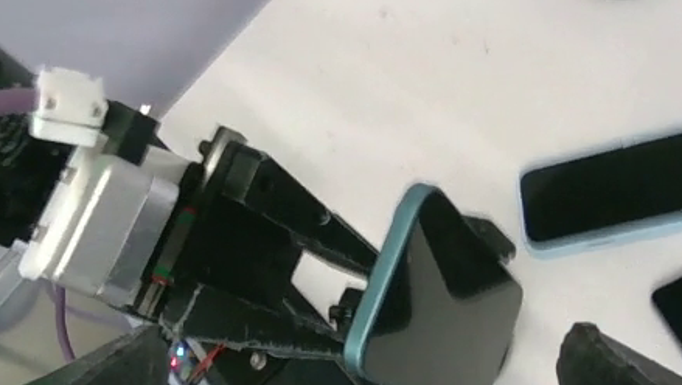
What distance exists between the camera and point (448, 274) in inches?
10.09

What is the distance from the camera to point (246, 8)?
84.6cm

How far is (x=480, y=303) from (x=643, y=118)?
0.29 m

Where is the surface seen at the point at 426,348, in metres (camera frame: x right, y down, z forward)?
(0.034, 0.061, 0.257)

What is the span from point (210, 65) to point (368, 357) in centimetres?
60.9

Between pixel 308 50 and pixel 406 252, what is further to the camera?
pixel 308 50

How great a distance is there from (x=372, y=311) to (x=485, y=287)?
0.09m

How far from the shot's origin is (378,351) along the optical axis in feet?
0.74

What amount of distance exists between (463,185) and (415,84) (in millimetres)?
122

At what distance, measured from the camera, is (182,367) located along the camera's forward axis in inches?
23.64

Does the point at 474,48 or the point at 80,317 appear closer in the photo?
the point at 474,48

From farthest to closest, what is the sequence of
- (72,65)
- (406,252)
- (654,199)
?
(72,65), (654,199), (406,252)

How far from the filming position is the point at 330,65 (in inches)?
27.05

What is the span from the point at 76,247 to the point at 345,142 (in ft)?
1.47

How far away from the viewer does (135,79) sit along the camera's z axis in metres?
0.81

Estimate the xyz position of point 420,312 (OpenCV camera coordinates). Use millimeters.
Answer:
(30, 45, 244)

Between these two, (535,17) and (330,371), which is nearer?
(330,371)

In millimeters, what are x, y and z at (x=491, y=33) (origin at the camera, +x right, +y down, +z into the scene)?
(136, -141, 610)

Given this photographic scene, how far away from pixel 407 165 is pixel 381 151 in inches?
1.29

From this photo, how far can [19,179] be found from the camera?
26.8 centimetres

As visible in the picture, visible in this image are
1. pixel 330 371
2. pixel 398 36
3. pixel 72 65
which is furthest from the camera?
pixel 72 65

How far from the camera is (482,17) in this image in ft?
2.04

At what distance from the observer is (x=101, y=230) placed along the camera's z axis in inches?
7.88
